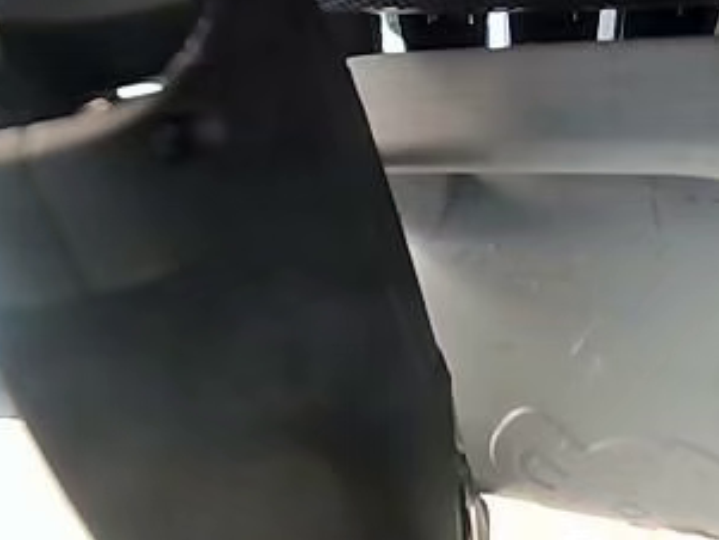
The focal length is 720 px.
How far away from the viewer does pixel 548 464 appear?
86 millimetres

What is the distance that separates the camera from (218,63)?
0.169 feet

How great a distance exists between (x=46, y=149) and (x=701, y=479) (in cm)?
7.3

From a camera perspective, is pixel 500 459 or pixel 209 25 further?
pixel 500 459

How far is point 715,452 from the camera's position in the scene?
0.256 feet

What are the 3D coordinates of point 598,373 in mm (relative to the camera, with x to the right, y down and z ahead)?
(28, 12, 83)

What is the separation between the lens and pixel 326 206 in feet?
0.19

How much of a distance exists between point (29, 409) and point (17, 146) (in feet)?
0.07

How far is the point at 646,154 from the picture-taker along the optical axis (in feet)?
0.22

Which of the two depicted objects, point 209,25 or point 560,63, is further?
point 560,63

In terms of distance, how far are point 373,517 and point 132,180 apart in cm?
3.7

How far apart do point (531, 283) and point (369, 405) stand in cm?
3.1

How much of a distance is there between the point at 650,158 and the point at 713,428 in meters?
0.03

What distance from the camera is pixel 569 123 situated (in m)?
0.07

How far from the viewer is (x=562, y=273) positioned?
83 mm

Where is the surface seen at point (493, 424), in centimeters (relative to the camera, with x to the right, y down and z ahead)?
(1.6, 1.9, 8.8)

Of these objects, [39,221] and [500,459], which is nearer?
[39,221]

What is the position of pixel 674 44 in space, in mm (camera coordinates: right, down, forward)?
(33, -24, 71)

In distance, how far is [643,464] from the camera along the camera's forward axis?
3.22 inches

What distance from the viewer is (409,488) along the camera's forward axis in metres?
0.07

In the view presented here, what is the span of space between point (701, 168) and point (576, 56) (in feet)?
0.06
